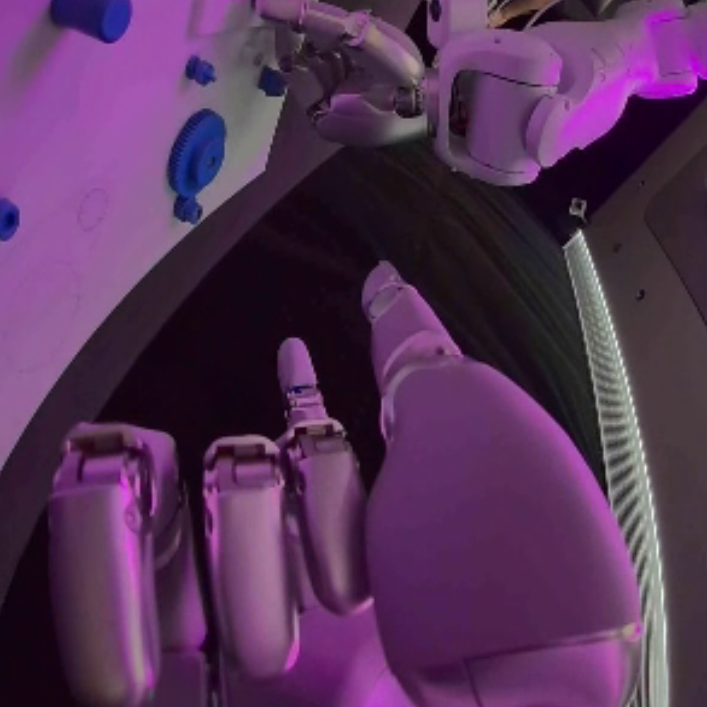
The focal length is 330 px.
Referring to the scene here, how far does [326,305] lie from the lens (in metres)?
0.845

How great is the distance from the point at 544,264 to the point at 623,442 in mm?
1262

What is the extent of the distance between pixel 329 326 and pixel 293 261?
7.08 inches

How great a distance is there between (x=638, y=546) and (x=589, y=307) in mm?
1550

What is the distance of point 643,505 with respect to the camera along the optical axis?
0.997 metres

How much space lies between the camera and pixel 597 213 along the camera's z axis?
252.3 cm

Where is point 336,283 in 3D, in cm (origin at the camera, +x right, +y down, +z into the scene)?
(-4.7, -15.6, 90.3)

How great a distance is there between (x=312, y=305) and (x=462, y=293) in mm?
677

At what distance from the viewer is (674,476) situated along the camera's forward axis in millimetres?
922

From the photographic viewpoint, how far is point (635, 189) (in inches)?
81.24

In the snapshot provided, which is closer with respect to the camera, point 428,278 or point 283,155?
point 283,155

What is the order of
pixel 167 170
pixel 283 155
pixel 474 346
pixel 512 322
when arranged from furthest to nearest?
pixel 512 322
pixel 474 346
pixel 283 155
pixel 167 170

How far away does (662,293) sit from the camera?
1.414 metres

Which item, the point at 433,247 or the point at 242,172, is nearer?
the point at 242,172

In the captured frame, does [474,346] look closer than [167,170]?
No

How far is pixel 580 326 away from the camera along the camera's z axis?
6.559ft

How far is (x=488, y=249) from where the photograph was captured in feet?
5.320

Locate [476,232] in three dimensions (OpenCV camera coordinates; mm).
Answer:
(649, -534, 1644)

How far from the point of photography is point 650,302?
4.866ft

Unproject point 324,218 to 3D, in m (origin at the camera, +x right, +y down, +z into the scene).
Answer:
(-0.094, -0.344, 1.013)

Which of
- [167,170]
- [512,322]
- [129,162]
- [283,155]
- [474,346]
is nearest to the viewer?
[129,162]

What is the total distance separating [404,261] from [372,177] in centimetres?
40.7

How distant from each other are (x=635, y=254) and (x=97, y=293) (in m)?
2.765
